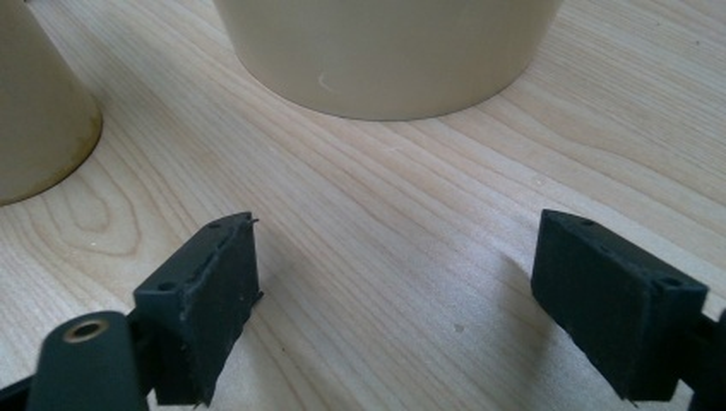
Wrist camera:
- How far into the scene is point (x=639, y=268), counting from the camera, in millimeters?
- Roughly 61 mm.
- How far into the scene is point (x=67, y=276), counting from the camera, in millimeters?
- Roughly 104 mm.
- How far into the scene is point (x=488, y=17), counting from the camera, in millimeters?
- Roughly 102 mm.
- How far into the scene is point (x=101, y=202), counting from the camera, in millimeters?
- Roughly 116 mm.
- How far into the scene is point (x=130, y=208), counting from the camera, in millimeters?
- Roughly 115 mm.
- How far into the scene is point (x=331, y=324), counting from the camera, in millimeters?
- Roughly 98 mm.
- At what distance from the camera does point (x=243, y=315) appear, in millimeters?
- Looks like 80 mm.
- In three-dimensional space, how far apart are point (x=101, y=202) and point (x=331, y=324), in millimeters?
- Best guess: 82 mm.
